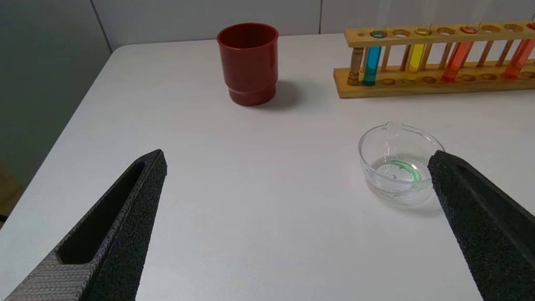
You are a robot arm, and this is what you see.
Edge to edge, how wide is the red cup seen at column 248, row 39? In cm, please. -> 7.4 centimeters
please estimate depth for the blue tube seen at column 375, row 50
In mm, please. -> 450 millimeters
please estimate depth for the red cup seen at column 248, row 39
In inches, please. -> 19.3 inches
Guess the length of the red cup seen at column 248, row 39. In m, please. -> 0.115 meters
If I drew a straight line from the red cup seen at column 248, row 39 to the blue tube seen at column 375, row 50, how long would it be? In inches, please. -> 7.0 inches
